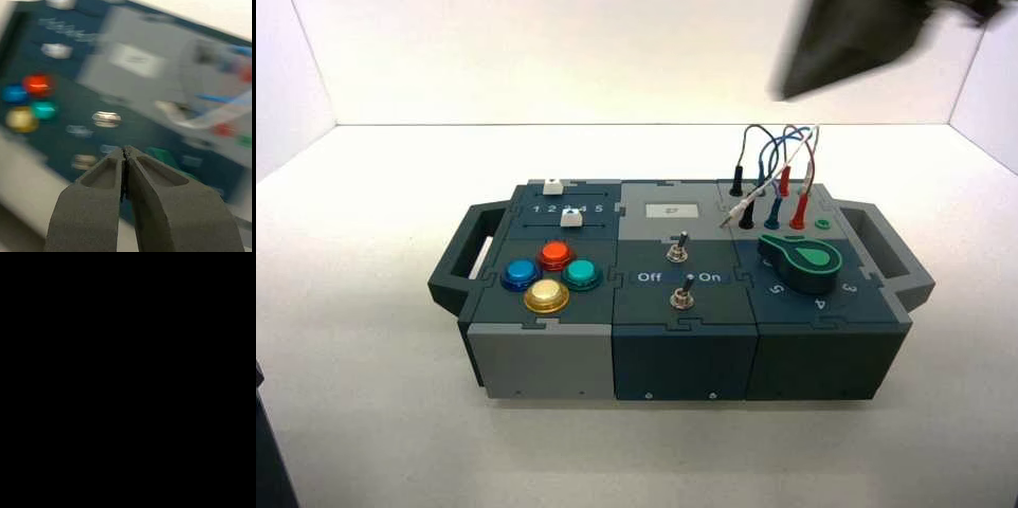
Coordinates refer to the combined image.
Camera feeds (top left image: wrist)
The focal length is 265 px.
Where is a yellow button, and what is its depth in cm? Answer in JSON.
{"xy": [20, 119], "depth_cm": 32.6}
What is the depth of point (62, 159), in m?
0.31
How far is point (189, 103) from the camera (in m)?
0.27
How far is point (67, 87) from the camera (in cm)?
31.4
